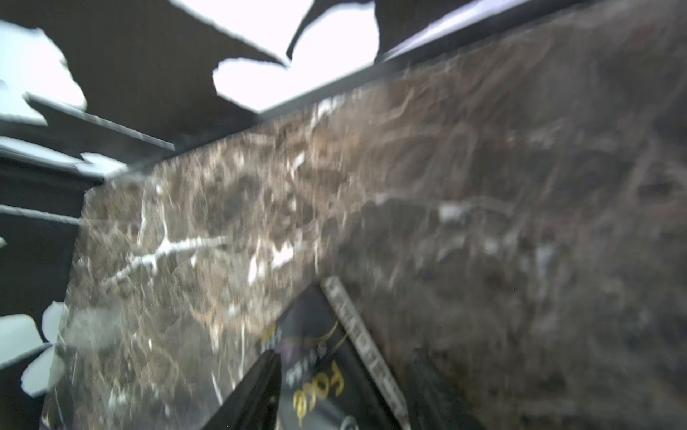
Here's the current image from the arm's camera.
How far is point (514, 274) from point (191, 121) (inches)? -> Close to 11 inches.
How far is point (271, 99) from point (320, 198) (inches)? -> Close to 4 inches.
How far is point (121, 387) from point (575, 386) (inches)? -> Close to 14 inches.
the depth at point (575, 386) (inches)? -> About 3 inches.
